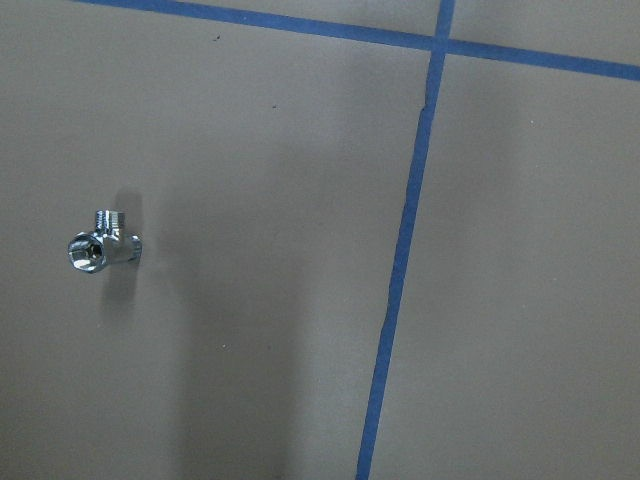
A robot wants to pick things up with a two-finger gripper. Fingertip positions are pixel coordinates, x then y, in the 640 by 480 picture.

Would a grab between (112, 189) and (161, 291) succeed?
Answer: No

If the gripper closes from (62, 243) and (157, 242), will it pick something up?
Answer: Yes

